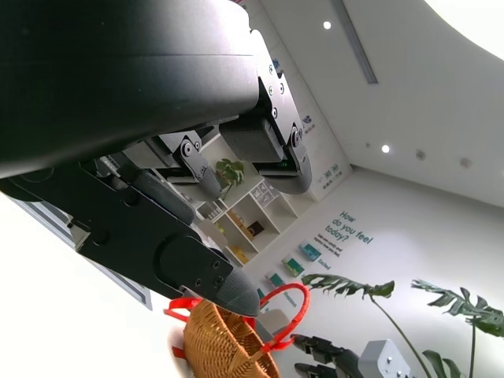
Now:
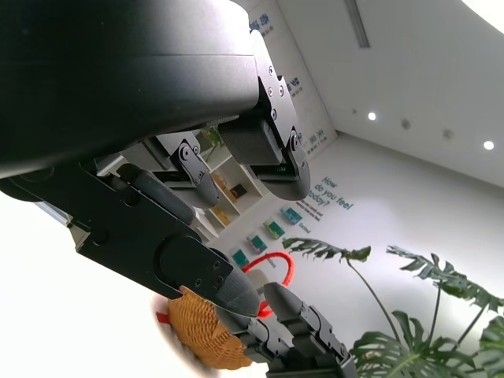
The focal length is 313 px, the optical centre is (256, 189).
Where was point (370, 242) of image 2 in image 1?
[393, 276]
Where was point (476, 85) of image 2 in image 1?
[488, 113]
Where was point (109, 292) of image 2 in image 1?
[127, 324]
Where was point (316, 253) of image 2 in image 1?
[337, 290]
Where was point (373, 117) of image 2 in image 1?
[387, 150]
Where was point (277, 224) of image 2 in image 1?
[296, 261]
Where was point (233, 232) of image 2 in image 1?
[251, 271]
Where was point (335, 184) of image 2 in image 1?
[353, 218]
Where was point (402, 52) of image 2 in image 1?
[409, 86]
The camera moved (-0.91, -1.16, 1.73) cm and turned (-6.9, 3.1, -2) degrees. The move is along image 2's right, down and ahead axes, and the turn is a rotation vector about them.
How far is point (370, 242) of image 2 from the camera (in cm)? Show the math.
In image 1: (393, 276)
Lens distortion: small
With the camera's turn undone = (393, 276) rotated by (6.9, -3.1, 2) degrees = (368, 239)
Disparity in y = 239 − 242 = -3 px, too small to triangulate
Depth ≈ 308.5 cm
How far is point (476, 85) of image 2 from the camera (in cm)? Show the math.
In image 1: (488, 113)
Lens distortion: small
With the camera's turn undone = (488, 113) rotated by (6.9, -3.1, 2) degrees = (473, 83)
Disparity in x = 473 − 476 = -3 px, too small to triangulate
Depth ≈ 226.4 cm
